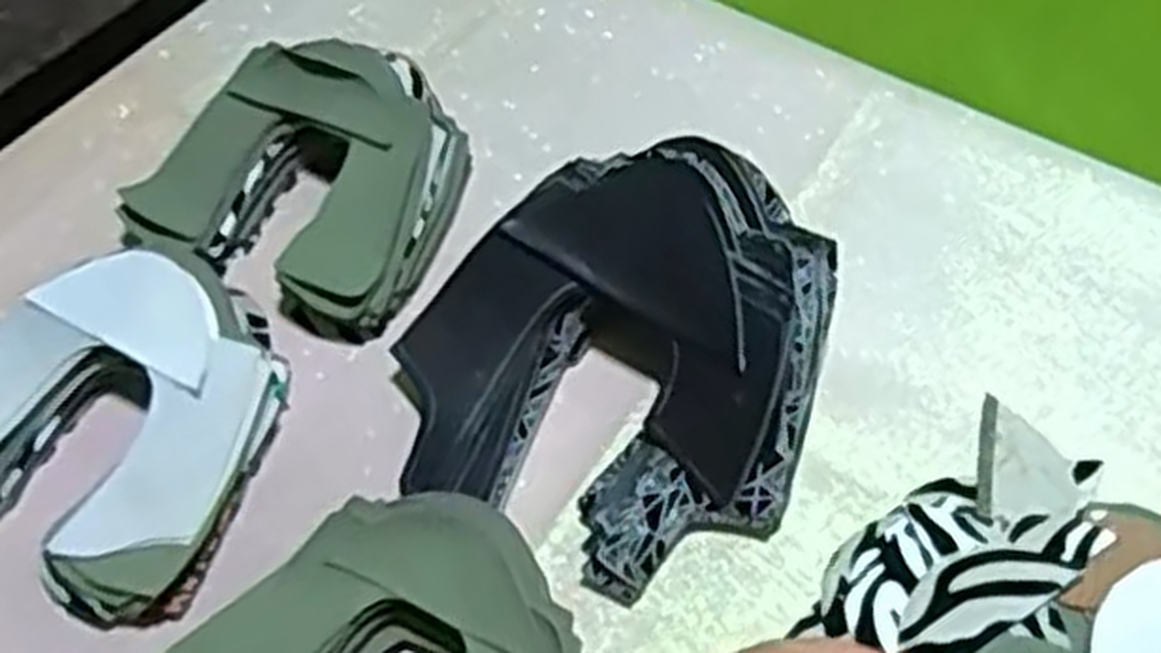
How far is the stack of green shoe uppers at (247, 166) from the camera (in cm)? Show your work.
Edges: (199, 114), (443, 240)
Real size ≈ 15.8 cm
Size in pixels = √((443 − 199)² + (240 − 114)²) = 275 px
Focal length ≈ 1240 px
Distance from the camera = focal length × real size / size in pixels = 1240 × 15.8 / 275 = 71.2 cm
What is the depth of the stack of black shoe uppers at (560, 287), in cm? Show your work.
Edges: (621, 152), (621, 605)
Real size ≈ 22.8 cm
Size in pixels = 605 − 152 = 453 px
Distance from the camera = focal length × real size / size in pixels = 1240 × 22.8 / 453 = 62.4 cm
